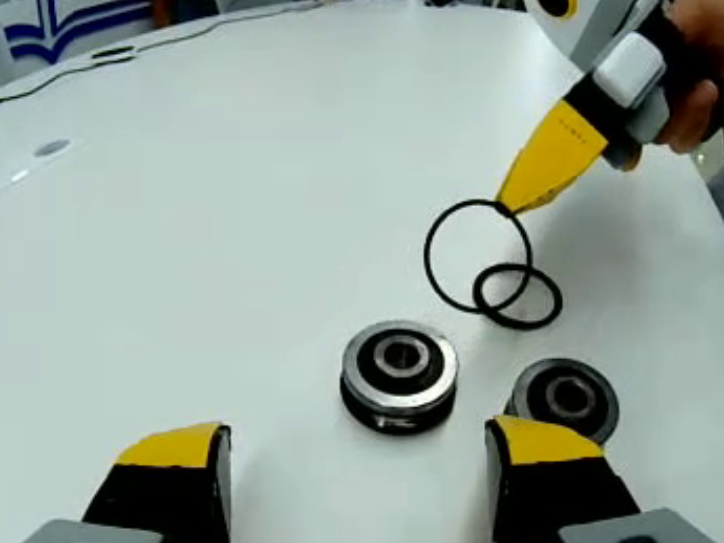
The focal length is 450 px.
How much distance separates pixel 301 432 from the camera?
15.3cm

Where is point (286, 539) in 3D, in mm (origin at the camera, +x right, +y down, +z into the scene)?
(-23, 86, 121)

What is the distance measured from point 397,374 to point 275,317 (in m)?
0.071

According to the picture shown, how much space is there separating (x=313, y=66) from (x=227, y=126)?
0.775ft

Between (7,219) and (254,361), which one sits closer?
(254,361)

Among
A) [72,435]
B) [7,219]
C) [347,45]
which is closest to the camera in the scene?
[72,435]

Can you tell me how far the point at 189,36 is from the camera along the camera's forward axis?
83.1cm

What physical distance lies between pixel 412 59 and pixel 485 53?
159mm

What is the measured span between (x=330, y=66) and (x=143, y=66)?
341 mm

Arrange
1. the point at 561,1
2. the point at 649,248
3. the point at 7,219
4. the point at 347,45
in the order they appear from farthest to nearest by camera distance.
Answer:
the point at 347,45
the point at 7,219
the point at 649,248
the point at 561,1

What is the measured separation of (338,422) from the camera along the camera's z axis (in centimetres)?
15.7

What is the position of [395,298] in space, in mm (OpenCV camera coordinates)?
(16, 13, 208)

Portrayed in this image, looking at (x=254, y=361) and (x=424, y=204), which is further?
(x=424, y=204)

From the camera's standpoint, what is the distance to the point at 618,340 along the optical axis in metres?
0.183

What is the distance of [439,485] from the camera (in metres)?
0.137

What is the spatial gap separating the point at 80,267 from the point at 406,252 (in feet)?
0.609

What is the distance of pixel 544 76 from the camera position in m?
0.544

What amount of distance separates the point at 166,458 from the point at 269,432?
0.068 meters

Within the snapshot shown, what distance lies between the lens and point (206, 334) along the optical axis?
7.42 inches

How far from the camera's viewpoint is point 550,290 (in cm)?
21.0

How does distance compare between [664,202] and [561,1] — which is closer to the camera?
[561,1]

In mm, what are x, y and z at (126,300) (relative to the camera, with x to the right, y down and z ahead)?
(-117, 17, 201)

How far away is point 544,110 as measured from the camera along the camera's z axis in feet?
1.409
